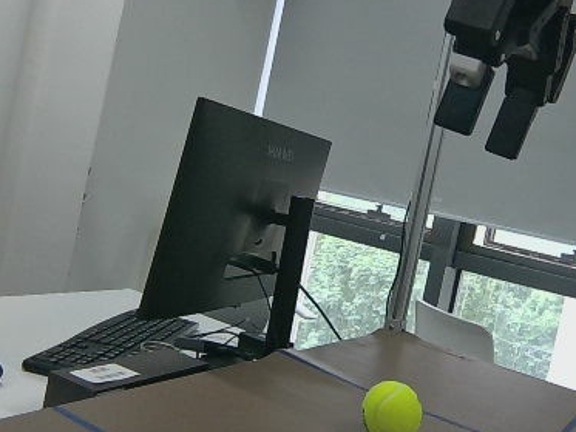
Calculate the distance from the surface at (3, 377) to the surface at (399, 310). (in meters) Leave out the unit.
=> 0.68
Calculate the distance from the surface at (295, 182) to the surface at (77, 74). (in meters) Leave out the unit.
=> 1.18
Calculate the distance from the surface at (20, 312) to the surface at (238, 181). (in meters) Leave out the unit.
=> 0.55
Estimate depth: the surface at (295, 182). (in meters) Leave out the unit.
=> 1.29
